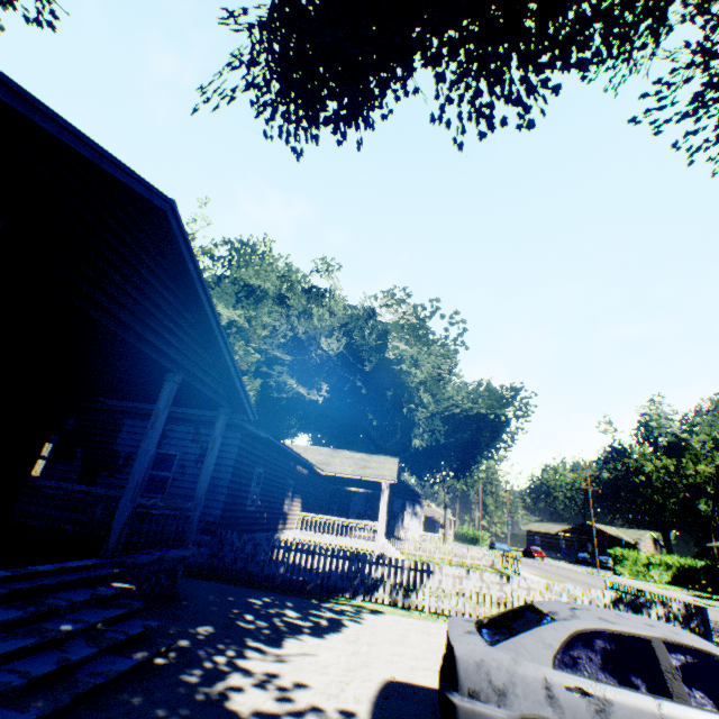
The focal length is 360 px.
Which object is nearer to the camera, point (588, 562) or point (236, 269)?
point (236, 269)

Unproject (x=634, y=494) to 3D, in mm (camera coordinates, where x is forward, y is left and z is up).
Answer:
(72062, -55060, -27136)

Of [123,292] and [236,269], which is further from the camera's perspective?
[236,269]

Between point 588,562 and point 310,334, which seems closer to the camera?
point 310,334

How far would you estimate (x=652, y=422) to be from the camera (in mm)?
73875

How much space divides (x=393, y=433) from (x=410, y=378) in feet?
26.2

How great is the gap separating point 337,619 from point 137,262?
8831 mm

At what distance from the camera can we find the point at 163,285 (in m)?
6.86

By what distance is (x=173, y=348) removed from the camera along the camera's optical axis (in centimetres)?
731

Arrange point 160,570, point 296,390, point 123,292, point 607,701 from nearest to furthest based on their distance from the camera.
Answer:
point 607,701 < point 123,292 < point 160,570 < point 296,390

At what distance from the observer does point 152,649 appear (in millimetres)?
5129

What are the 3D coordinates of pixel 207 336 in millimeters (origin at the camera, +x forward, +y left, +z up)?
(8188, 3467, 525)

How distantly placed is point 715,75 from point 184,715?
52.1 feet

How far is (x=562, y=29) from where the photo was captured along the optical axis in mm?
10375

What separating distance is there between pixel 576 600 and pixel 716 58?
15.2 m

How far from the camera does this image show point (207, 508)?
12.1 m

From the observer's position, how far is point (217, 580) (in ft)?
35.2

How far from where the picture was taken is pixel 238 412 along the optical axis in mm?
10180

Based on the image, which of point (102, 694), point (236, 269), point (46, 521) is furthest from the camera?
point (236, 269)

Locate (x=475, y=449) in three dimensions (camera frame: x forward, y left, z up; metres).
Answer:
(29.69, -9.60, -7.47)

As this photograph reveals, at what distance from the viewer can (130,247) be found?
19.7 feet

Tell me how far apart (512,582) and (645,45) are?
17.7 meters

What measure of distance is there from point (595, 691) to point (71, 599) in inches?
249
